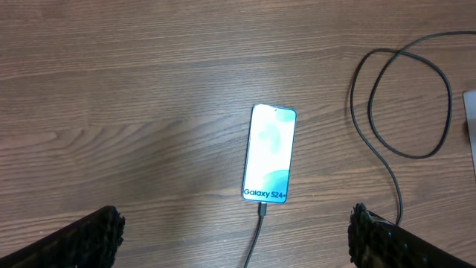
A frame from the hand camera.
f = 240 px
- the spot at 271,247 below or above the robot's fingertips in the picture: below
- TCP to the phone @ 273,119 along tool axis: 0.301 m
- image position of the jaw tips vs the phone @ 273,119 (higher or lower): lower
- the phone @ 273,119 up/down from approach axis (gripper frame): 0.082 m down
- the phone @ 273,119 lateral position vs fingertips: 0.057 m to the right
